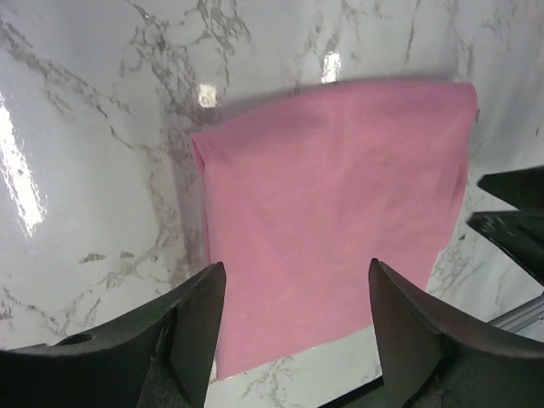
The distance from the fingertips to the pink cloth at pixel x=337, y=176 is 5.3 inches.
